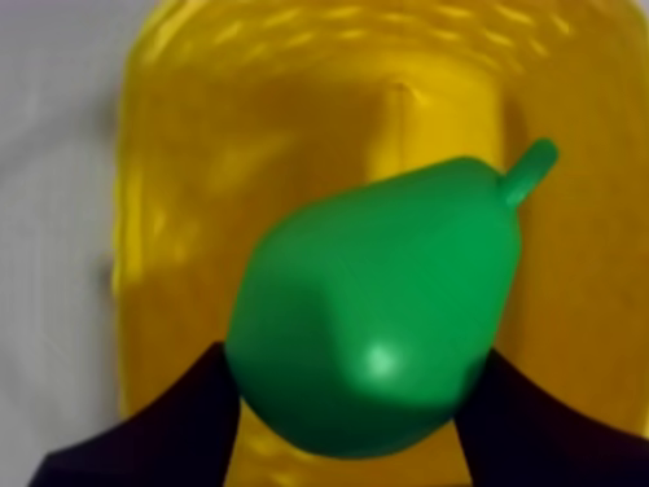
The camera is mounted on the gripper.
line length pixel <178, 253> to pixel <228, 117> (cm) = 7.1
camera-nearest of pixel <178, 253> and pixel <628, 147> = pixel <628, 147>
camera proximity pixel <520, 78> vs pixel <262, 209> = pixel <520, 78>
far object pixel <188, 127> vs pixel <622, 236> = pixel <188, 127>
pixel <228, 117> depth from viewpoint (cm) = 22.9
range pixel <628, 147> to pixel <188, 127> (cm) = 17.3
